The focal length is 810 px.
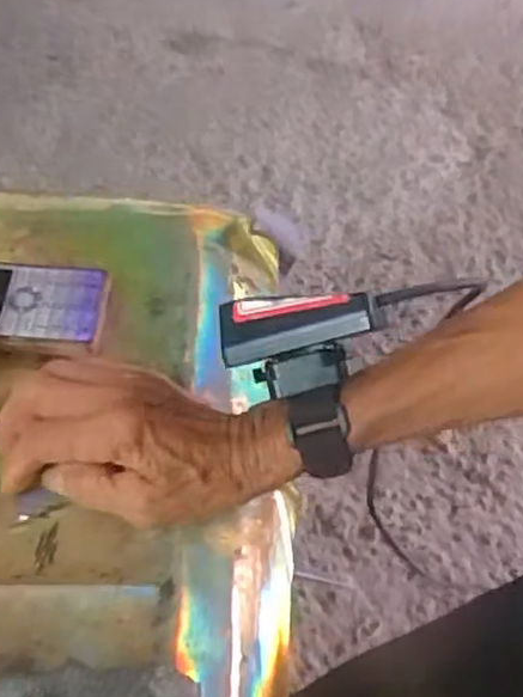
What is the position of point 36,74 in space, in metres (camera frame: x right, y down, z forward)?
(-0.410, -0.485, 1.540)

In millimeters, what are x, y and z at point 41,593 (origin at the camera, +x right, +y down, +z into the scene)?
(-99, 110, 347)

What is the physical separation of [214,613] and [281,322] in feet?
0.43

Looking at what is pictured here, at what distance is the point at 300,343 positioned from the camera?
0.35 meters

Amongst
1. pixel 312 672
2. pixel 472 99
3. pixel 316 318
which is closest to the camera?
pixel 316 318

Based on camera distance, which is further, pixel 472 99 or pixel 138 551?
pixel 472 99

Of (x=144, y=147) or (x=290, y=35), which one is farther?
(x=290, y=35)

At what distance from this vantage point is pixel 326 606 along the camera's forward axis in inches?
35.09

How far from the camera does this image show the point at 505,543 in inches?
37.89

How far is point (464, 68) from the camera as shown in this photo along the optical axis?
5.278 feet

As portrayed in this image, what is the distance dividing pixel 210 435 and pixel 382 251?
964 mm

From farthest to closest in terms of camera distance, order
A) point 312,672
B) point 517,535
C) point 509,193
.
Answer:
1. point 509,193
2. point 517,535
3. point 312,672

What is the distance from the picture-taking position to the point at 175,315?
45.7 centimetres

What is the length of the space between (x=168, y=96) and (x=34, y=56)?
266 mm

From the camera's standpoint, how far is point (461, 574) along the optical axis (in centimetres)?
92.8

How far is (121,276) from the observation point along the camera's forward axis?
1.543 feet

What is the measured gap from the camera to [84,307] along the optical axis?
1.436ft

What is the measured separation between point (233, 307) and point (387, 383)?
75 mm

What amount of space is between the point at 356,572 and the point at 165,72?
105.0 centimetres

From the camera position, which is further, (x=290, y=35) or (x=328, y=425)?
(x=290, y=35)

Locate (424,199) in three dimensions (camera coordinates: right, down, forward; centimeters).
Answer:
(25.9, -23.1, 136.2)

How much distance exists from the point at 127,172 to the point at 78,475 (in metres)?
1.08

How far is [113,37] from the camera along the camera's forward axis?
1.61 m
